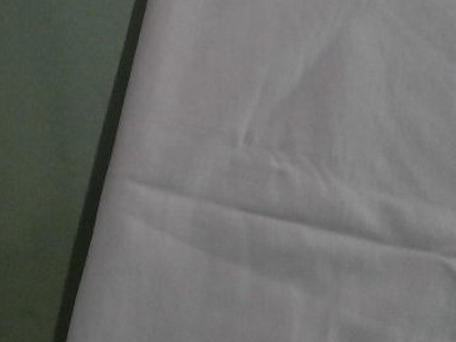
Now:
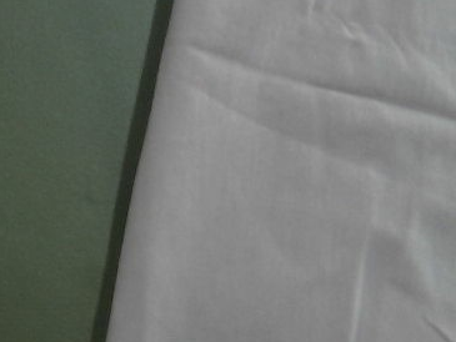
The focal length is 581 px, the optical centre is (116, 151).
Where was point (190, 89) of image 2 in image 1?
[129, 217]
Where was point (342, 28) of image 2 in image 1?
[269, 159]
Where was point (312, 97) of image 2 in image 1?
[240, 223]
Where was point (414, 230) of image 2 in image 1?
out of view
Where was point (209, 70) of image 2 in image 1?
[146, 199]
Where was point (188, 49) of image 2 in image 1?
[127, 183]
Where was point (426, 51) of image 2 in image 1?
[345, 180]
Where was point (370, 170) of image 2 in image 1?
[291, 289]
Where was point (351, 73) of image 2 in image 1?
[276, 200]
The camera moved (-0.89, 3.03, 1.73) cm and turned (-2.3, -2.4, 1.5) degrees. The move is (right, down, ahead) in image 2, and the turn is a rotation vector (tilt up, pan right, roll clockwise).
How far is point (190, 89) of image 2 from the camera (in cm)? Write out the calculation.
Same point in image 1: (129, 217)
Lens distortion: small
Without the rotation = (129, 217) rotated by (2.3, 2.4, -1.5) degrees = (155, 193)
Shift in y = 193 - 89 = 104 px
Pixels from centre = 193 - 151 = 42 px
Depth = (focal length × move down - pixels from centre × move ahead) / shift = (581 × 3.03 - 42 × 1.73) / 104 = (1760.43 - 72.66) / 104 = 1687.77 / 104 = 16.2 cm
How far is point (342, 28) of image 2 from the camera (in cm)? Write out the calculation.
Same point in image 1: (269, 159)
Lens distortion: small
Without the rotation = (269, 159) rotated by (2.3, 2.4, -1.5) degrees = (295, 131)
Shift in y = 131 - 28 = 103 px
Pixels from centre = 131 - 151 = -20 px
Depth = (focal length × move down - pixels from centre × move ahead) / shift = (581 × 3.03 - (-20) × 1.73) / 103 = (1760.43 - (-34.6)) / 103 = 1795.03 / 103 = 17.4 cm
